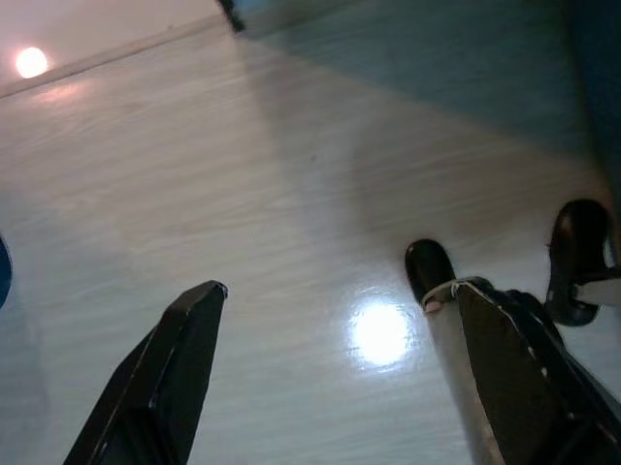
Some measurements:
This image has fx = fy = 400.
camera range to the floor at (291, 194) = 25.1 inches.
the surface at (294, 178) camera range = 25.1 inches.
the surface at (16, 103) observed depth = 26.8 inches.
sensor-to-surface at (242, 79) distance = 25.1 inches.
